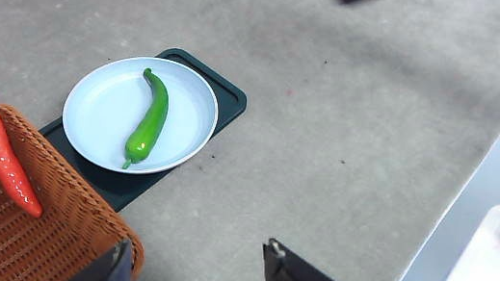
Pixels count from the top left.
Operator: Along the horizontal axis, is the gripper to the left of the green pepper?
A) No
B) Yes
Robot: A)
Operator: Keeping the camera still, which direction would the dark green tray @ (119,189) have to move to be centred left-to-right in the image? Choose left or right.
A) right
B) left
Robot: A)
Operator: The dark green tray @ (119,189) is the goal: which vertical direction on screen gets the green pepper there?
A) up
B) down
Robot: B)
